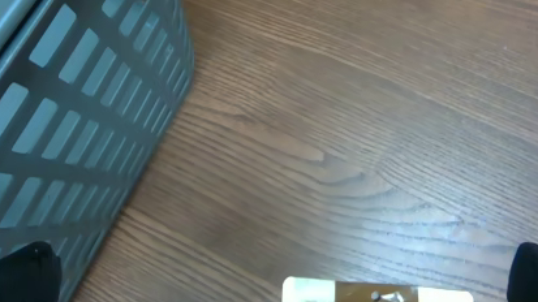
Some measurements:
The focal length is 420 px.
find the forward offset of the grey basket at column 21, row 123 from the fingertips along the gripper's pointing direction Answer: 78 mm in the pointing direction.
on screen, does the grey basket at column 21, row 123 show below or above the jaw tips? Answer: In the picture, the grey basket at column 21, row 123 is above the jaw tips.
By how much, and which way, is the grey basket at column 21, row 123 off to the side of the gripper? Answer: 102 mm left, more or less.
